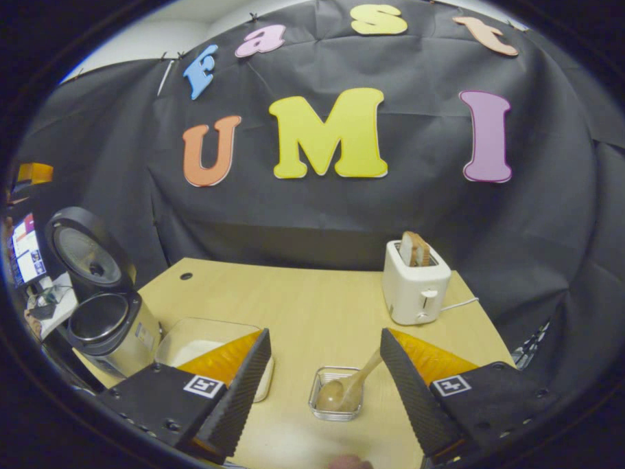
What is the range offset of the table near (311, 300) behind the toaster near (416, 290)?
How much farther the table near (311, 300) is than the toaster near (416, 290) from the camera: 19 centimeters.
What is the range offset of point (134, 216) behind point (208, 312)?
How much farther point (134, 216) is than point (208, 312) from the camera: 36 centimeters.
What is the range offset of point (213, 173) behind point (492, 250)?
How much farther point (213, 173) is than point (492, 250) from the camera: 28 centimeters.
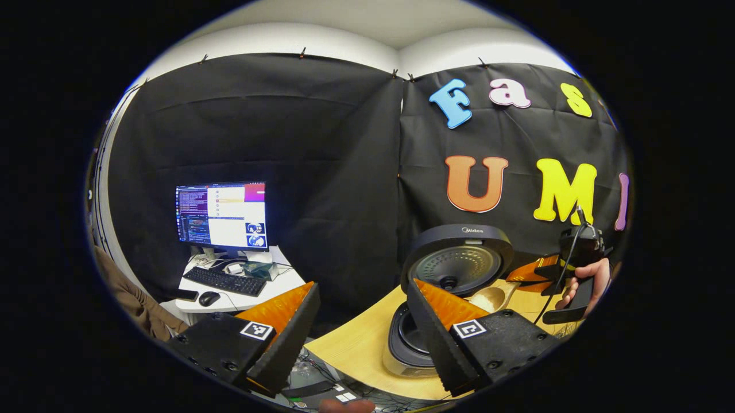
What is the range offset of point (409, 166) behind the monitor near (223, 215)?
How much farther point (409, 166) is than the monitor near (223, 215) from the camera: 52 centimeters.
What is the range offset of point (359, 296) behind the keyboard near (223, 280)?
How much farther point (359, 296) is than the keyboard near (223, 280) from the camera: 61 centimeters.
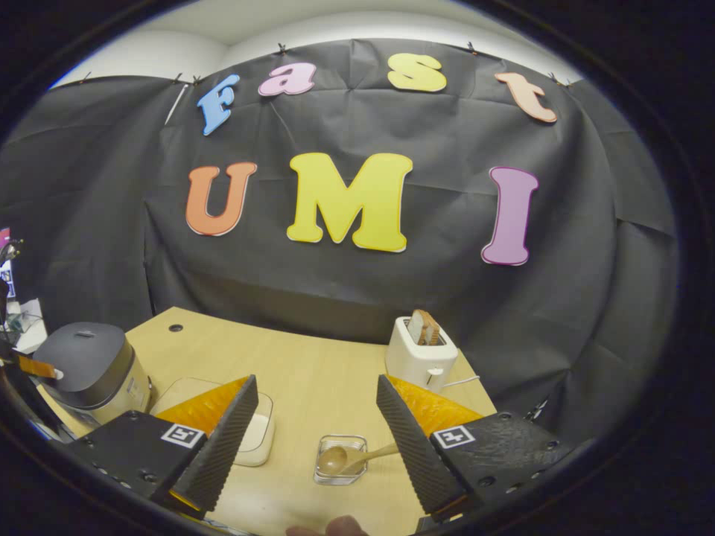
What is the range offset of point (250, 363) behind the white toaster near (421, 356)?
How much farther point (250, 363) is than the white toaster near (421, 356) from the camera: 12 centimeters.
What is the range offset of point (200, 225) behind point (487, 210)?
How much farther point (200, 225) is than point (487, 210) from the camera: 21 centimeters.
